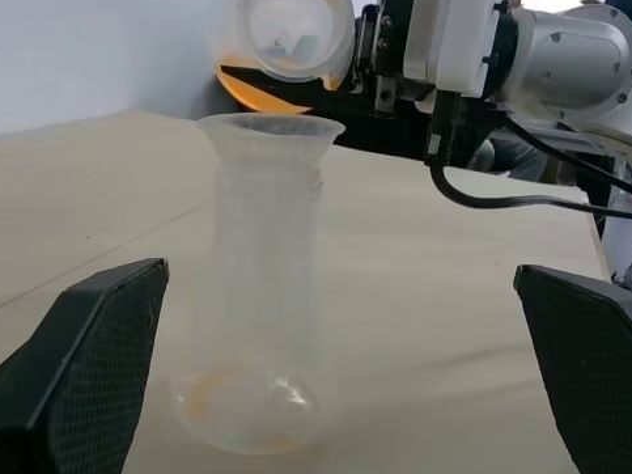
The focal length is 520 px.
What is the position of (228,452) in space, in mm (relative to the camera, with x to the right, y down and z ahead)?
(-38, 95, 222)

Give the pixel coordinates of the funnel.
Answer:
(268, 130)

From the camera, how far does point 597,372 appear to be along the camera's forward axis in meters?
0.074

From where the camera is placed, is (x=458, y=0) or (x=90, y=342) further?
(x=458, y=0)

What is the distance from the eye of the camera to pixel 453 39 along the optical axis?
8.31 inches

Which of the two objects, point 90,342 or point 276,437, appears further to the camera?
point 276,437

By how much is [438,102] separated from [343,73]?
0.052 meters

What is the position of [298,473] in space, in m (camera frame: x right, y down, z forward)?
(-0.007, 0.102, 0.219)

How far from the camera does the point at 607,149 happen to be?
0.975 ft

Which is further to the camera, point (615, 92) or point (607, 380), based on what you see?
point (615, 92)

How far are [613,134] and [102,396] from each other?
28.8 cm

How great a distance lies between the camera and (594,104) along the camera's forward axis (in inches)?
10.53

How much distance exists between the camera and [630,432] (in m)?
0.067

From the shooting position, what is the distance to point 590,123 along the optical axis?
0.900 ft

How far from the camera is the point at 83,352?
6.4cm

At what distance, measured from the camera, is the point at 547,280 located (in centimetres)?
9.3

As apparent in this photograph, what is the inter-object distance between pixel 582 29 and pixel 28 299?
1.165 ft

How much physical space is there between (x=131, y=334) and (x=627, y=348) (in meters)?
0.072
